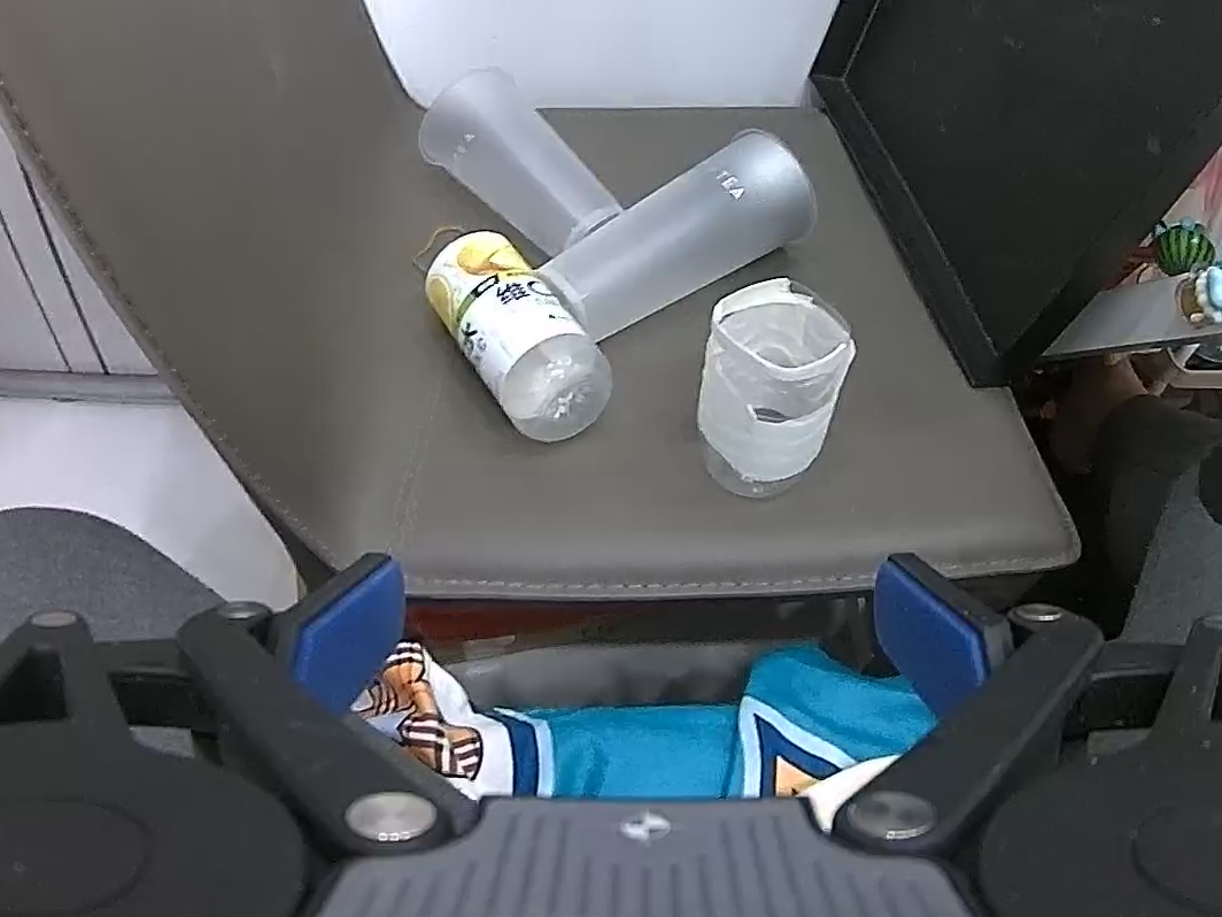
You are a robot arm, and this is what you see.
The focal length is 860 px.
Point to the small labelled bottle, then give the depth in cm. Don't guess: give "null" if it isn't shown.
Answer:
515,332, 45.0 cm
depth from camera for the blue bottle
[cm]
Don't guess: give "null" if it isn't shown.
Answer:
null
